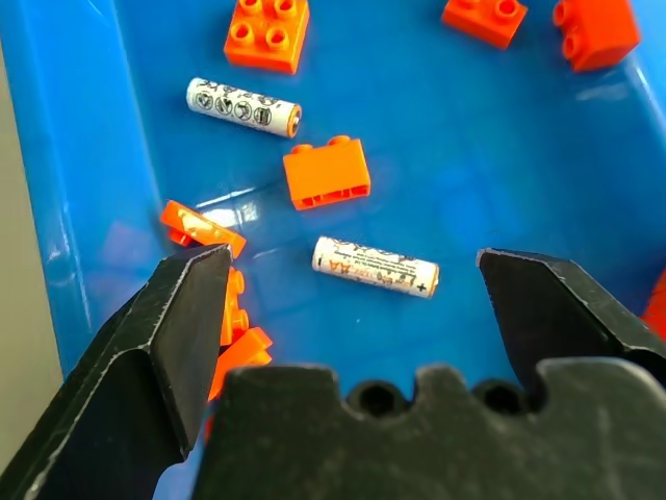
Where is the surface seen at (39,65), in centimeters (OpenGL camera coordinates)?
(-8.6, 5.5, -12.1)

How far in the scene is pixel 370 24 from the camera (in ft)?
0.60

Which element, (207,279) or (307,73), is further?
(307,73)

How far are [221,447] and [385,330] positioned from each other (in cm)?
11.8

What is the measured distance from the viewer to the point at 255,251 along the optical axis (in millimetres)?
164

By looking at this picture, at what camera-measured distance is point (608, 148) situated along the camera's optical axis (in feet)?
0.55

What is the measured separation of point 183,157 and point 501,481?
0.17m

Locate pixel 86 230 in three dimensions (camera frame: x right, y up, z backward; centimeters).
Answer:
(-7.0, 0.5, -11.8)

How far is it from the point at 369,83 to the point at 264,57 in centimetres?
4.6

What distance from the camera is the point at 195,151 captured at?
173 millimetres

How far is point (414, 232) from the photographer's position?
0.16 m

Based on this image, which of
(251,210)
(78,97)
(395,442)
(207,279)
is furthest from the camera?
(251,210)

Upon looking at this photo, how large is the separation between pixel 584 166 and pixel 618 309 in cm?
12.5

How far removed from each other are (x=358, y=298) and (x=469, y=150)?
0.08 m

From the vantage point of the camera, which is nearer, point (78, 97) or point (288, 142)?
point (78, 97)

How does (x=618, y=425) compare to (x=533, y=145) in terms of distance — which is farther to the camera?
(x=533, y=145)

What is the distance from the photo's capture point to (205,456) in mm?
44

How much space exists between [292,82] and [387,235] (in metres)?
0.08

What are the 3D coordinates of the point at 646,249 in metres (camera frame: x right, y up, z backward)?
(0.125, 0.000, -0.159)

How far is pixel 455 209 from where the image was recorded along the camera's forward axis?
0.17 meters

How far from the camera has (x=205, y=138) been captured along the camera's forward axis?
174 millimetres

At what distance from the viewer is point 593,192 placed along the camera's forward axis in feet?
0.54

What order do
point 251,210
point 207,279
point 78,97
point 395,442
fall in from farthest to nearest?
1. point 251,210
2. point 78,97
3. point 207,279
4. point 395,442
